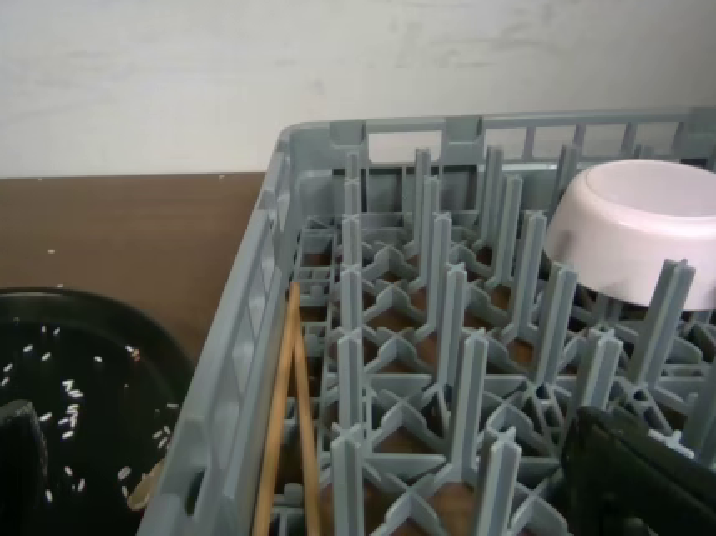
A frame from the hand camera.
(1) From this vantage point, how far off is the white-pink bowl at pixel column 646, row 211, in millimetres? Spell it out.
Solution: Three hundred one millimetres.
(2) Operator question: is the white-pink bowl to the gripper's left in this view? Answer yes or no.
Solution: No.
